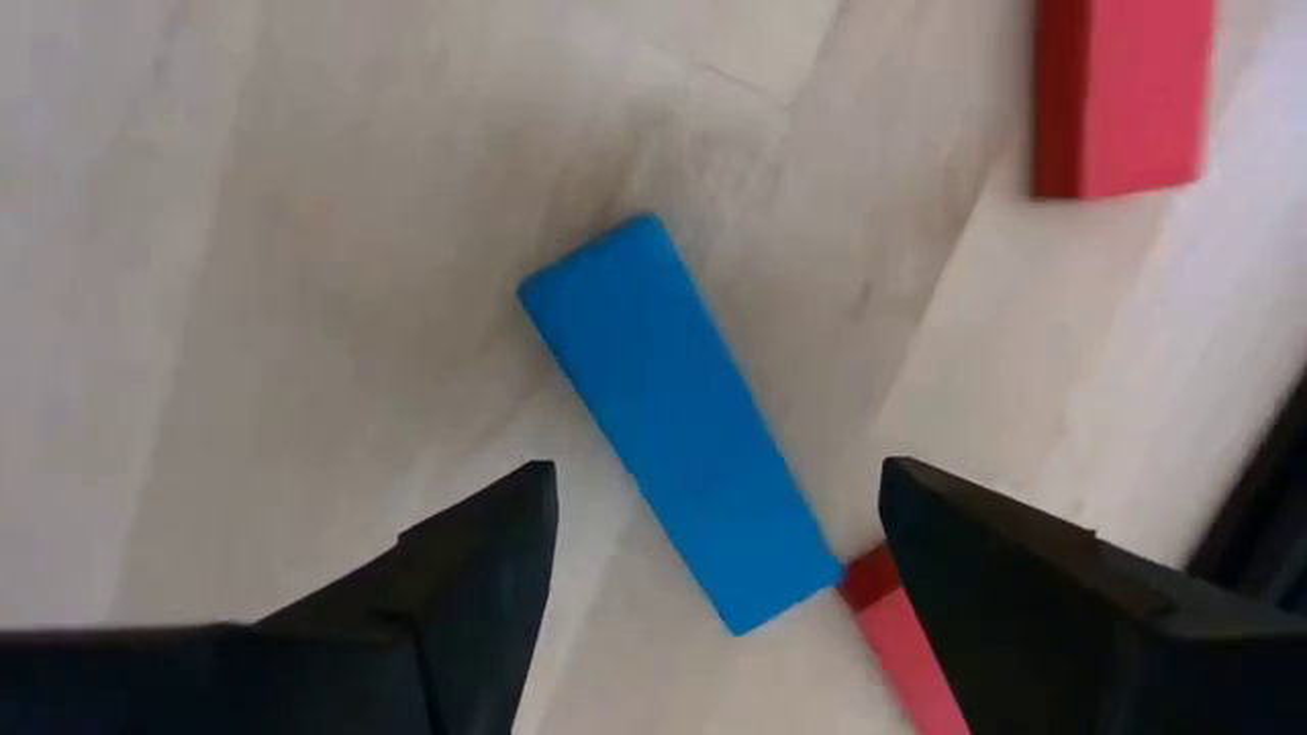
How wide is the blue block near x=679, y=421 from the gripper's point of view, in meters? Probably around 0.029 m.
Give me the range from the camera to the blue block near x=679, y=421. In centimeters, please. The camera is 12.8 cm from the blue block near x=679, y=421.
